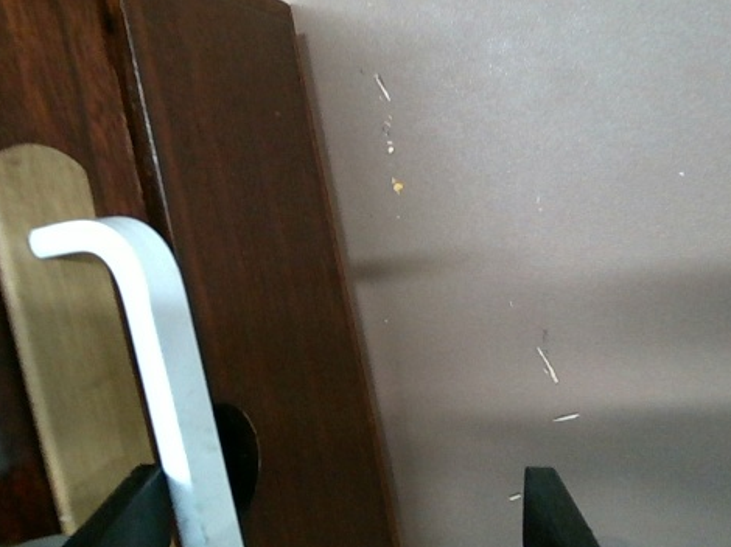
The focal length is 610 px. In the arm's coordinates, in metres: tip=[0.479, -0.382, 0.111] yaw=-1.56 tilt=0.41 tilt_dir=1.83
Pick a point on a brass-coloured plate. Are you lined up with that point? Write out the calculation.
Brass-coloured plate: pixel (38, 327)
Spot straight below the gripper: (467, 342)
Error right in the image ≈ -0.057 m
Error up in the image ≈ 0.051 m
Image right, in the arm's axes = (cos(yaw), sin(yaw)) = (cos(-1.56), sin(-1.56)) = (0.011, -1.000)
Image up, in the arm's axes = (-sin(yaw), cos(yaw)) = (1.000, 0.011)
Move = error right × image right + error up × image up = -0.057 × (0.011, -1.000) + 0.051 × (1.000, 0.011) = (0.050, 0.058) m
Target = tip + move = (0.479, -0.382) + (0.050, 0.058) = (0.529, -0.324) m
Distance to move = √(0.050² + 0.058²) = 0.077 m
Lined up (within 0.02 m)? 0.077 ≥ 0.02, so no
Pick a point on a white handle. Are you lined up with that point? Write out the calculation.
White handle: pixel (157, 386)
Spot straight below the gripper: (467, 342)
Error right in the image ≈ -0.028 m
Error up in the image ≈ 0.038 m, after correcting for the viewing angle (in raw pixels, the point is below the landing spot)
Image right, in the arm's axes = (cos(yaw), sin(yaw)) = (cos(-1.56), sin(-1.56)) = (0.011, -1.000)
Image up, in the arm's axes = (-sin(yaw), cos(yaw)) = (1.000, 0.011)
Move = error right × image right + error up × image up = -0.028 × (0.011, -1.000) + 0.038 × (1.000, 0.011) = (0.038, 0.028) m
Target = tip + move = (0.479, -0.382) + (0.038, 0.028) = (0.517, -0.354) m
Distance to move = √(0.038² + 0.028²) = 0.047 m
Lined up (within 0.02 m)? 0.047 ≥ 0.02, so no
